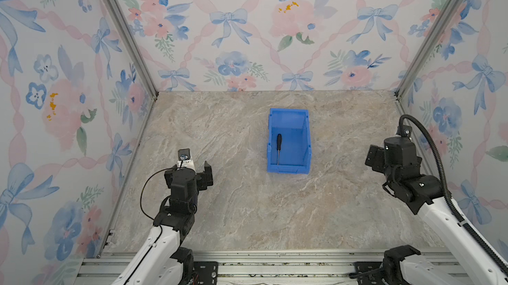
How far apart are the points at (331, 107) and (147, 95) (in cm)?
86.8
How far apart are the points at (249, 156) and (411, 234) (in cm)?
60.9
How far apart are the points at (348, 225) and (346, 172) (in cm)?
19.3
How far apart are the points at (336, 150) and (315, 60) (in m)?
0.398
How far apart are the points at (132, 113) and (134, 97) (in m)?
0.067
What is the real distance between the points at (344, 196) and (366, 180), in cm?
10.9
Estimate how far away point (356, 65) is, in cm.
114.1
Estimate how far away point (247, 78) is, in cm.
120.3
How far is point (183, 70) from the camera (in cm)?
116.4
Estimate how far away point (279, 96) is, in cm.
121.8
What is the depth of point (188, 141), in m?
1.064
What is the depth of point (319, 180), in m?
0.951
